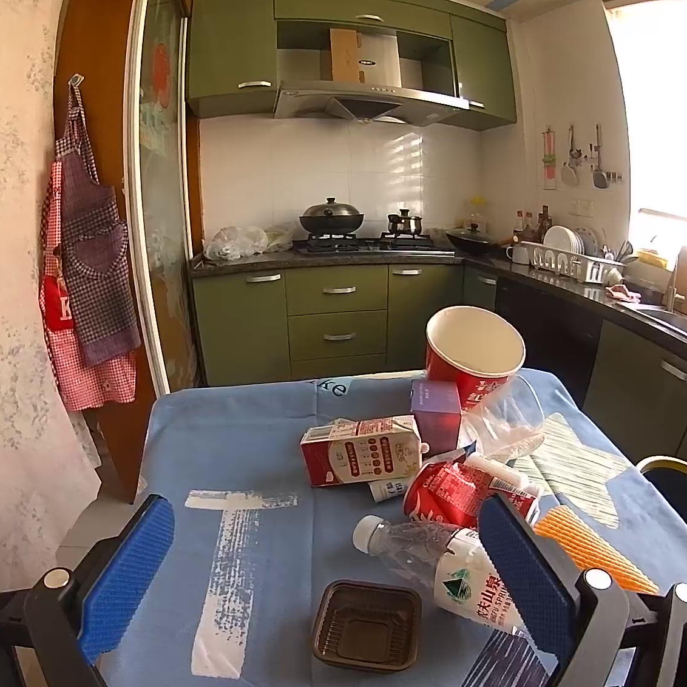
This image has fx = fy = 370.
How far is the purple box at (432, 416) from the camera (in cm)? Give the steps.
True size ~ 4.9 cm
Edges: (414, 419), (461, 412)
Size in the image = sqrt((461 - 414)**2 + (419 - 412)**2) = 48 px
Distance from the camera = focal length * true size / size in the image = 370 * 4.9 / 48 = 37.8 cm
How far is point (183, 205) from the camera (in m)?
1.459
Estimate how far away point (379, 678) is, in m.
0.200
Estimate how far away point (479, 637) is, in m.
0.218
